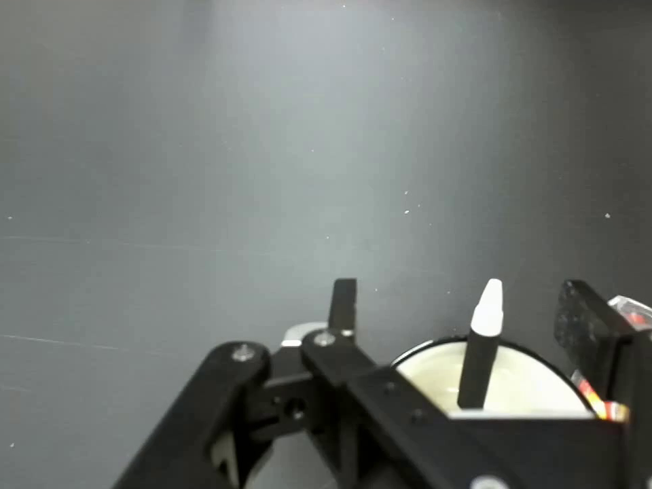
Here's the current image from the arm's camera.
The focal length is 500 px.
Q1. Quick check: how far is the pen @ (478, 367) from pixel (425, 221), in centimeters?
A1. About 13.5 cm.

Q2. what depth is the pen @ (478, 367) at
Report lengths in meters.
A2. About 0.172 m.

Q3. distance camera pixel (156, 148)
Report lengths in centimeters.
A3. About 32.6 cm.

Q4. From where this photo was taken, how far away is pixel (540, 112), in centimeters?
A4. About 31.4 cm.

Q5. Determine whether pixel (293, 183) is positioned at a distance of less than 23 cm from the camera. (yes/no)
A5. No.

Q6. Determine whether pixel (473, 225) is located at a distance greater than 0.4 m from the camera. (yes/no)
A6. No.

